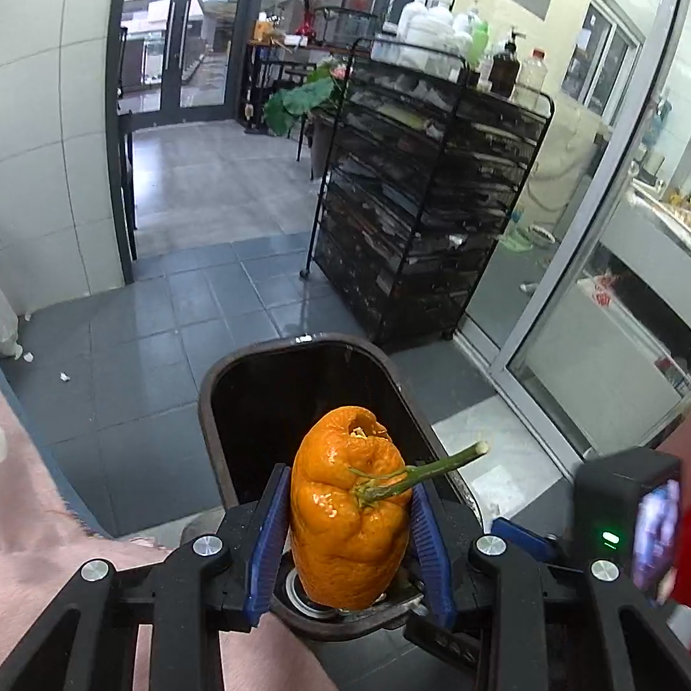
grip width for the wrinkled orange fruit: 34 mm
